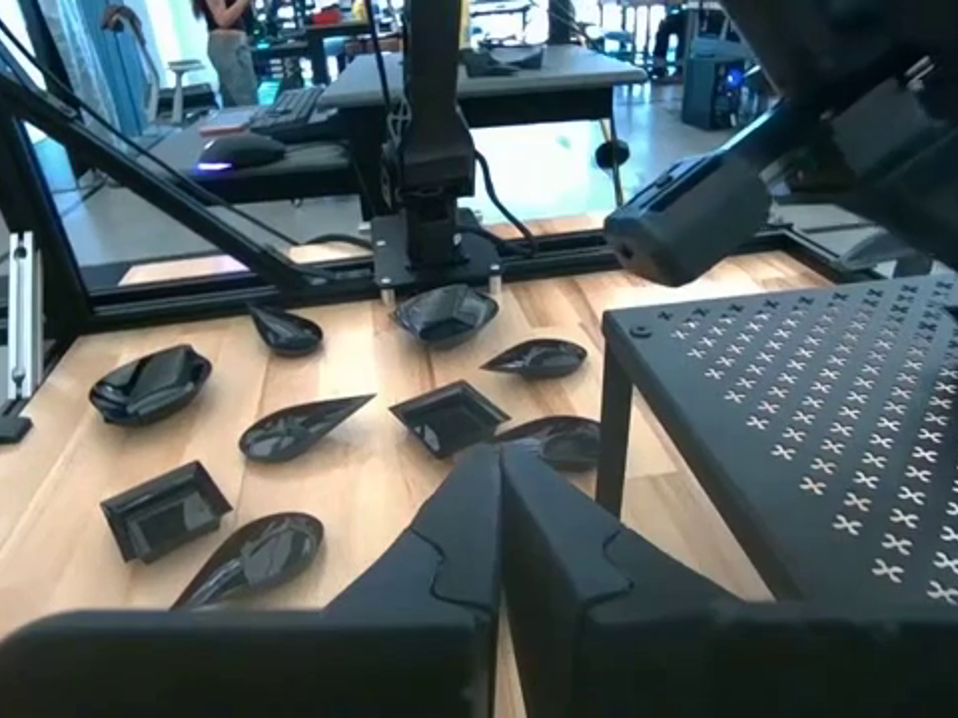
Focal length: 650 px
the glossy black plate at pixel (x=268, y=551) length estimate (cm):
6.9
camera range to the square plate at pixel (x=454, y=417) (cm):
44.6
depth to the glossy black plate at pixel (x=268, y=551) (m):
0.352
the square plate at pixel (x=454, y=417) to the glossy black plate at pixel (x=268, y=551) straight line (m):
0.154
